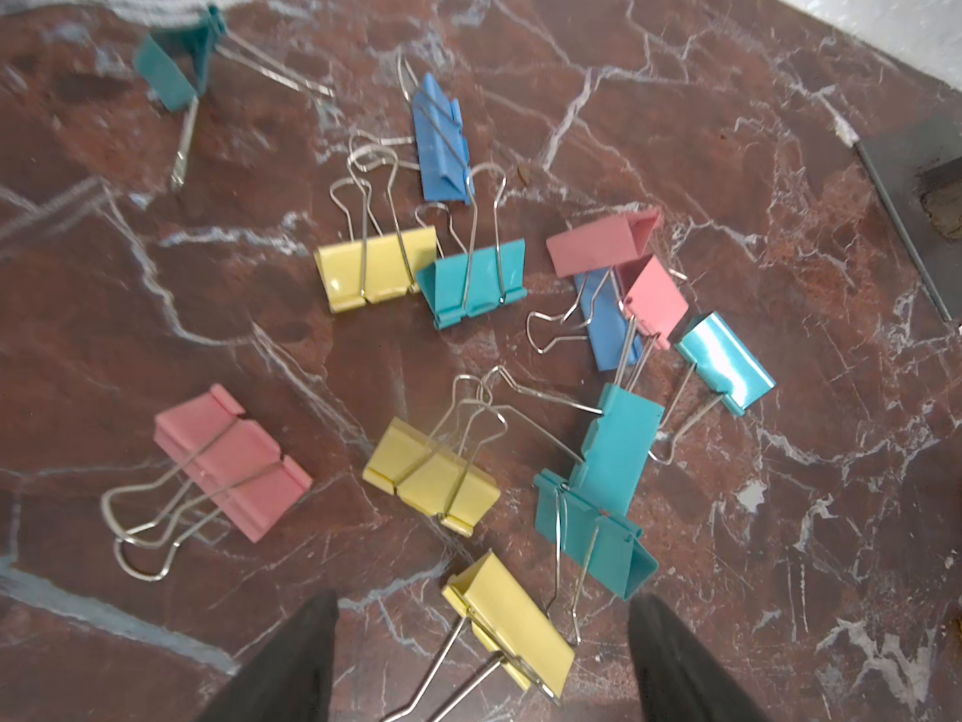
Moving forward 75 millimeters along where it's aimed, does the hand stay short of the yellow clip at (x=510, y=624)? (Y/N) N
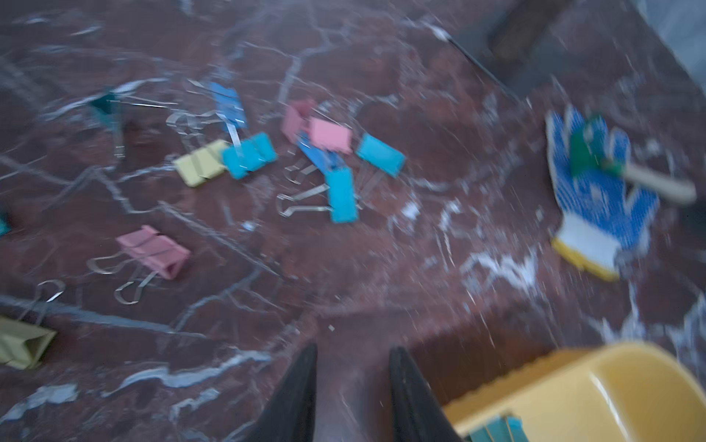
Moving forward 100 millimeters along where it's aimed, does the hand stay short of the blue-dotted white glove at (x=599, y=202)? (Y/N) Y
